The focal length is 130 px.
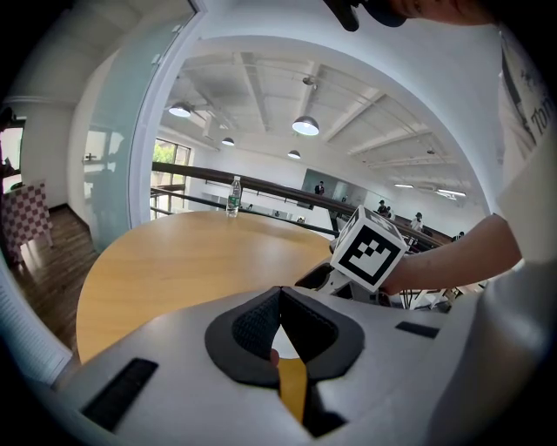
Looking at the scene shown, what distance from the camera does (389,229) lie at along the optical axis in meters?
0.127

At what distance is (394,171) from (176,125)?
1005.2cm

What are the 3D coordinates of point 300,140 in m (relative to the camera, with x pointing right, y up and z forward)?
(1.020, 3.911, 5.696)

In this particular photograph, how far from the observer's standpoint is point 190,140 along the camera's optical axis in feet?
14.353

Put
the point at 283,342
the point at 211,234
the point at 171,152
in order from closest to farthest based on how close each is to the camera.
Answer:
the point at 283,342 < the point at 211,234 < the point at 171,152

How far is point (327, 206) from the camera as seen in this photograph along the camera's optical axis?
0.881 m

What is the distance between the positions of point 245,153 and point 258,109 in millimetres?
2409

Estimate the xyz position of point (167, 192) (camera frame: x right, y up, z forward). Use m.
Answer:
(-0.932, 0.241, 0.888)

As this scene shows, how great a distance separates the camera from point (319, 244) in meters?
0.661

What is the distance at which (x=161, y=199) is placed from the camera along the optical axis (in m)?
4.165

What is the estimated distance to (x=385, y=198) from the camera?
6.231 meters

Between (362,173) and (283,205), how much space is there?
4.496 metres

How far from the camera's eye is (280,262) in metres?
0.427

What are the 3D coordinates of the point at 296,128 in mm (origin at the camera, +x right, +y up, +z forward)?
(333, 1846, 2266)

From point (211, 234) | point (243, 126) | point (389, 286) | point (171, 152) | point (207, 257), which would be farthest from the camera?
point (243, 126)

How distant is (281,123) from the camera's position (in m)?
4.871

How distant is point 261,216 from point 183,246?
552 millimetres

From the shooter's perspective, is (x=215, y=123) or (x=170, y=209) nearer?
(x=215, y=123)

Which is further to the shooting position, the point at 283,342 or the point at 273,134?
the point at 273,134

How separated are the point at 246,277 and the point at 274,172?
6.423m

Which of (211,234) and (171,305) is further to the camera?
(211,234)

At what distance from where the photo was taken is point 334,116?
3.616 meters

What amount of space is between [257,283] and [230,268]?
0.088 meters
